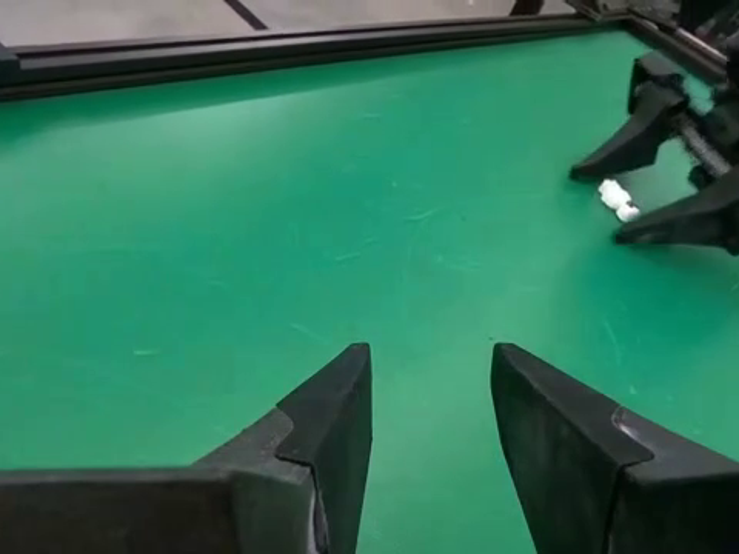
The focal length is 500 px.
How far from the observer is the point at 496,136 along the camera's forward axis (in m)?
0.36

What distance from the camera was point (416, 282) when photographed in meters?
0.25

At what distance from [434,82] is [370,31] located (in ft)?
0.21

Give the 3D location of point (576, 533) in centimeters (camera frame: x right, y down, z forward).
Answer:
(2.9, 3.6, 6.8)

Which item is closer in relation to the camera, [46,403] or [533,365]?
[533,365]

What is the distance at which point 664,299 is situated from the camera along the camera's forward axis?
0.952 ft

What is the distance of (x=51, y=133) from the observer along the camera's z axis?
0.815ft

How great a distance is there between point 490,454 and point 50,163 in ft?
0.77

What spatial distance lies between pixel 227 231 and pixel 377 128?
5.39 inches

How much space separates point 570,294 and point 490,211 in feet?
0.23

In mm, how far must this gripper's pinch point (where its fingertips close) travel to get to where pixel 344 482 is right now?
40

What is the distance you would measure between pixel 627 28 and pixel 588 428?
736mm

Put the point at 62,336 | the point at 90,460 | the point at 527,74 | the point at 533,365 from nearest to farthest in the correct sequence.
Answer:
the point at 533,365, the point at 90,460, the point at 62,336, the point at 527,74

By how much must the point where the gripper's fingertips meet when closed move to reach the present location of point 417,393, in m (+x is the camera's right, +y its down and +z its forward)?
(0.006, 0.028, 0.096)

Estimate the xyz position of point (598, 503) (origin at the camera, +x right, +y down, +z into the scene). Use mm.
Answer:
(29, 29, 62)

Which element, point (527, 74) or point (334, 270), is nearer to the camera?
point (334, 270)

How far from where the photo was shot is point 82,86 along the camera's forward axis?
271 mm

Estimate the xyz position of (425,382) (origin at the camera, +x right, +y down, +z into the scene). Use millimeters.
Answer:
(24, 45, 210)

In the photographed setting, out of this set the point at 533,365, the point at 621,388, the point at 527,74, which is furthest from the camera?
the point at 527,74

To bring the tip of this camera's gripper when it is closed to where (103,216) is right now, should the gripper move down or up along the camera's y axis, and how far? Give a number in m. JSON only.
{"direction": "up", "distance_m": 0.047}

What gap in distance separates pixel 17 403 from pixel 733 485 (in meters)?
0.19

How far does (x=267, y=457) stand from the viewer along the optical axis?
0.199 ft

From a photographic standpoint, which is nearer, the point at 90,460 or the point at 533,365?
the point at 533,365

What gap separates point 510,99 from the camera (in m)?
0.41

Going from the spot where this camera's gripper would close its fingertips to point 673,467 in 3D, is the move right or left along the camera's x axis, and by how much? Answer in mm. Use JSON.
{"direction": "right", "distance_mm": 22}

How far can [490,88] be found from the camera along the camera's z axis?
1.343ft

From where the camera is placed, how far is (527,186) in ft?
1.07
